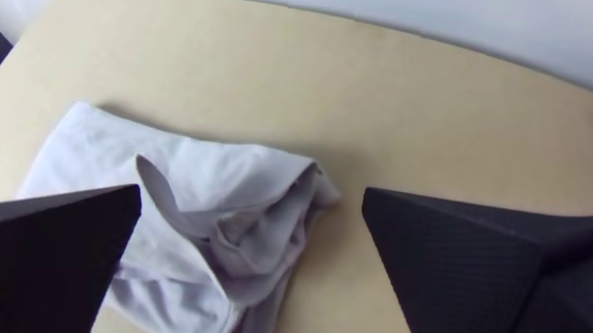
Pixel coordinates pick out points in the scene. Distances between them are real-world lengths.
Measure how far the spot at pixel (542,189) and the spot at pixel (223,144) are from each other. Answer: roughly 31.5 centimetres
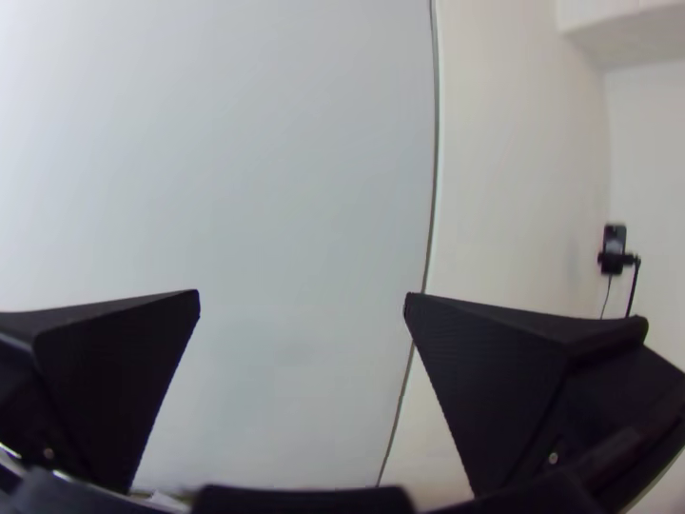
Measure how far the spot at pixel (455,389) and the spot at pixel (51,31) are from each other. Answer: roughly 66.9 centimetres
